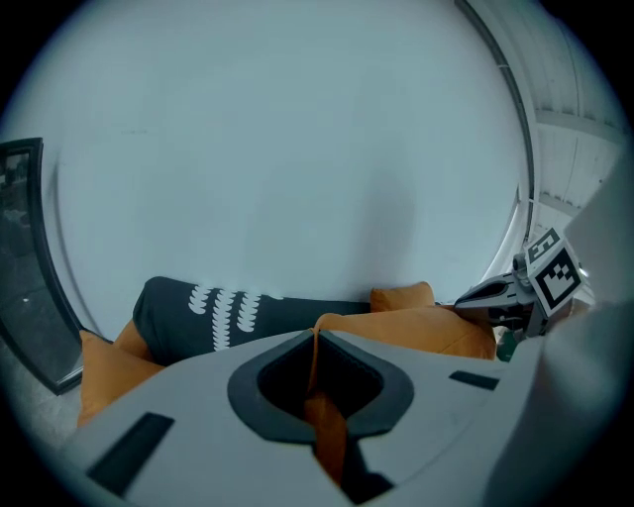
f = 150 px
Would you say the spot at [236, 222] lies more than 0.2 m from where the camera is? Yes.
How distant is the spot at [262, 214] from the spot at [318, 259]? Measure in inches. Just about 7.8 in.
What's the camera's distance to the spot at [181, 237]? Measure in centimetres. Roughly 29.6 cm from the viewpoint.
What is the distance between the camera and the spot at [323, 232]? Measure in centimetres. Looks like 40.1 cm.
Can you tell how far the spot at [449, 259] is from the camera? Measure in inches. It's about 25.9 in away.
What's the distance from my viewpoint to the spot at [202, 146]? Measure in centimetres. Depth: 23.5 cm.
